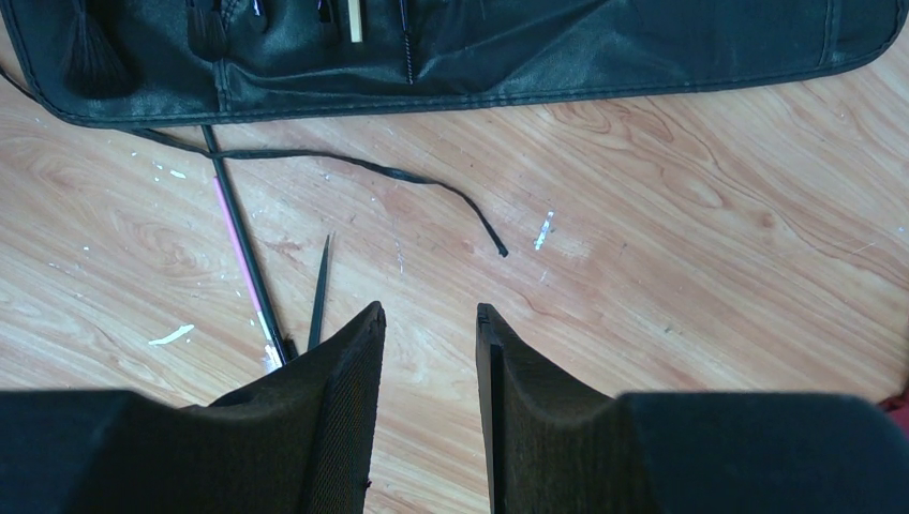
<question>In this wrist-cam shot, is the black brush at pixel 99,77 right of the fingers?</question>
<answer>no</answer>
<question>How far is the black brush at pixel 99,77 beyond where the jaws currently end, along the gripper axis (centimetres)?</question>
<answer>The black brush at pixel 99,77: 14.4 cm.</answer>
